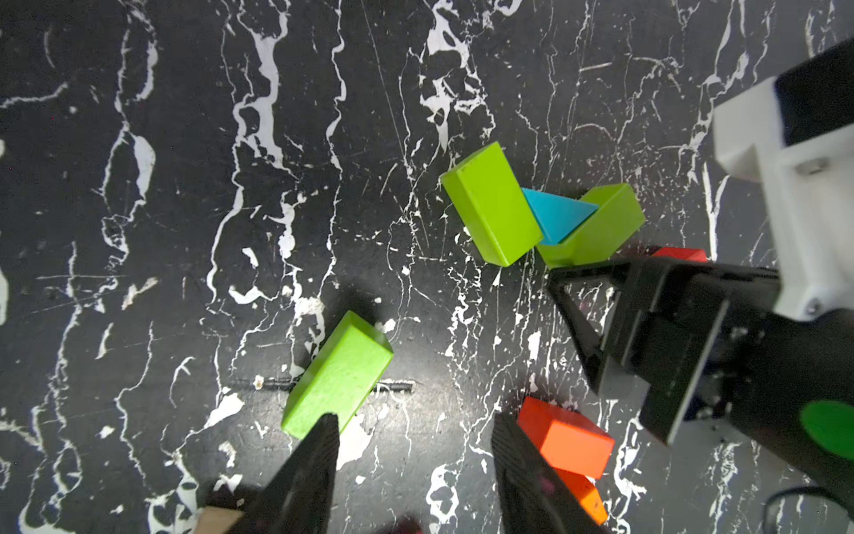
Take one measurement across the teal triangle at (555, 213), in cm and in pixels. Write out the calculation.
Real size ≈ 2.9 cm
Edge pixels: (548, 245), (560, 196)
Size in pixels = √((560 − 548)² + (245 − 196)²) = 50 px
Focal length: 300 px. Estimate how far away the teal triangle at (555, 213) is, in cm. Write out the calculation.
Depth = focal length × real size / size in pixels = 300 × 2.9 / 50 = 17.4 cm
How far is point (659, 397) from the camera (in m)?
0.11
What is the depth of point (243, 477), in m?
0.17
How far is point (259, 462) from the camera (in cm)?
17.6
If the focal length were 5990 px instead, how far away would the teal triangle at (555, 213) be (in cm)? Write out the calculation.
Depth = focal length × real size / size in pixels = 5990 × 2.9 / 50 = 347.4 cm
